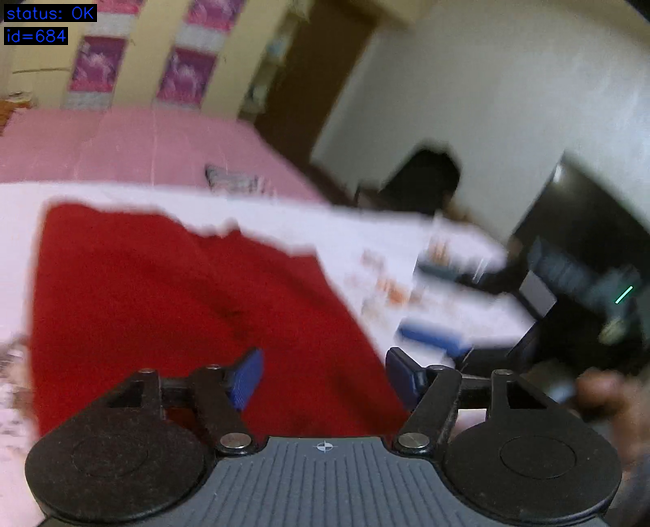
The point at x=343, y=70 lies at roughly 275 centimetres from the camera.
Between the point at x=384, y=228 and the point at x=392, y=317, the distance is 28 centimetres.
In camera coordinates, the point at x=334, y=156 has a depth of 324 centimetres.
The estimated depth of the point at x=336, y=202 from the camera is 292 centimetres.
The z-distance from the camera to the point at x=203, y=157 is 110 centimetres.
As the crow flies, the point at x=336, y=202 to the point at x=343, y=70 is 157 centimetres.
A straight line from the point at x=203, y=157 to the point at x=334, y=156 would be 241 centimetres long.
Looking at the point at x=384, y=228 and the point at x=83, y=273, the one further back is the point at x=384, y=228.
